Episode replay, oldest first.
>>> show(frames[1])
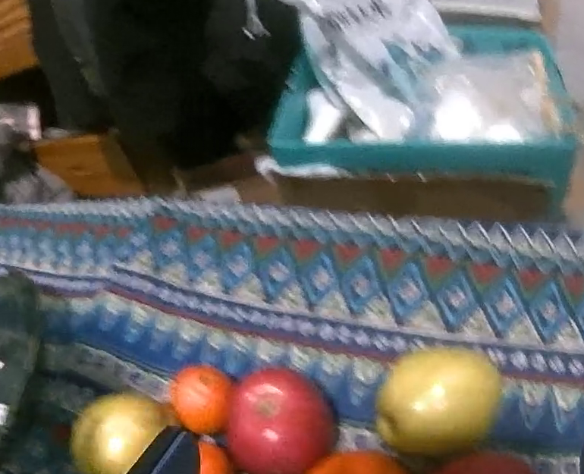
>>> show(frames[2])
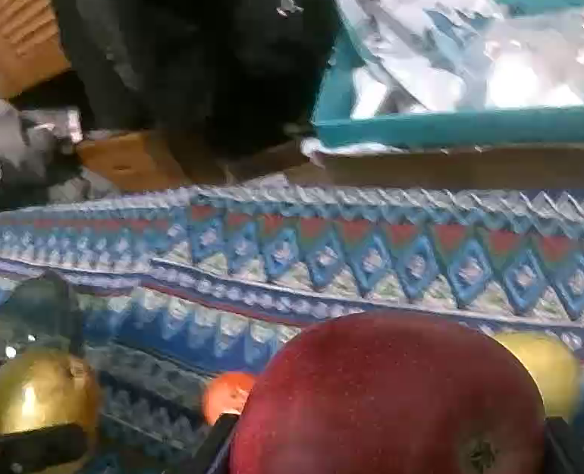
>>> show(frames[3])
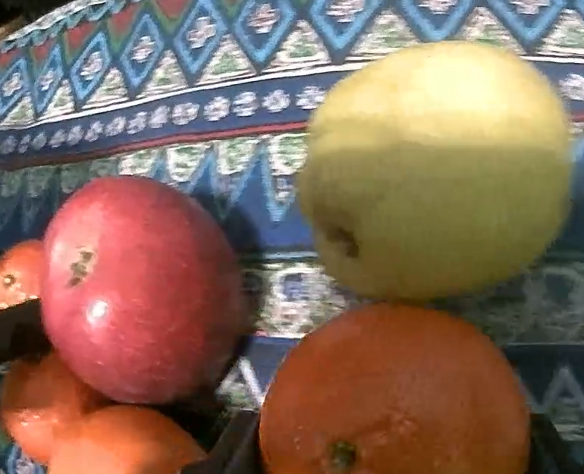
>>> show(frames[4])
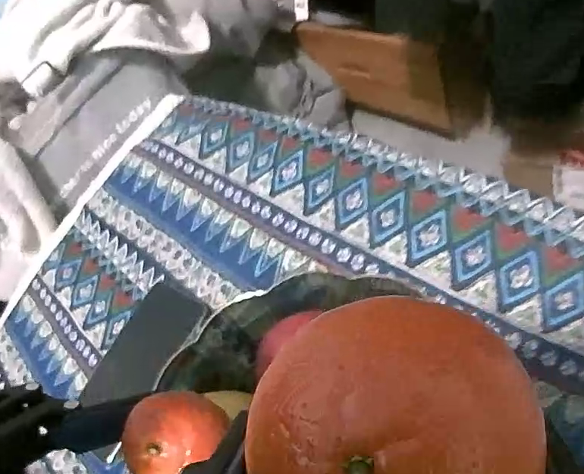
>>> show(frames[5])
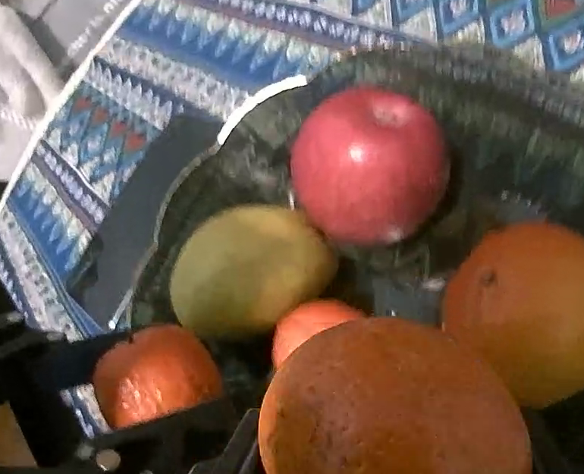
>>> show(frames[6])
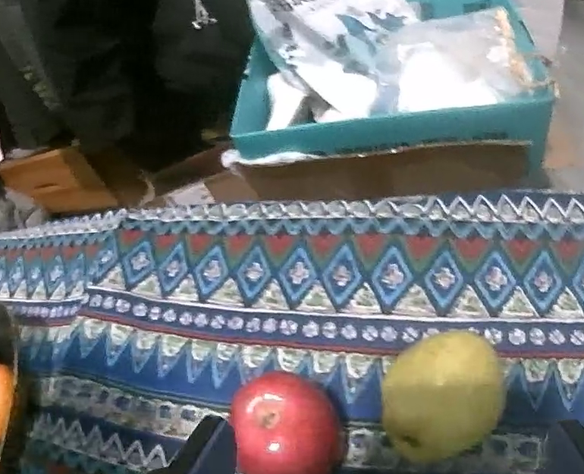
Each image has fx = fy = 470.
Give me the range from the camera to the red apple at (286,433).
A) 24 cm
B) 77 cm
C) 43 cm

A

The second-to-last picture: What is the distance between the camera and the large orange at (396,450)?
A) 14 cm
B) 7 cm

B

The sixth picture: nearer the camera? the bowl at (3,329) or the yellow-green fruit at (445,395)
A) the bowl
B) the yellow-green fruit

B

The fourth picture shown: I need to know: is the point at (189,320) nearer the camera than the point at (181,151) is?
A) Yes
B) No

A

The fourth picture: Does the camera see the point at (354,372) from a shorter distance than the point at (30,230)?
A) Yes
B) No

A

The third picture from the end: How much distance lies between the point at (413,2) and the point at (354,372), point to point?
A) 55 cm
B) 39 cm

A

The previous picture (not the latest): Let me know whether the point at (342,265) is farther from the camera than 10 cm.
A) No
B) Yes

B

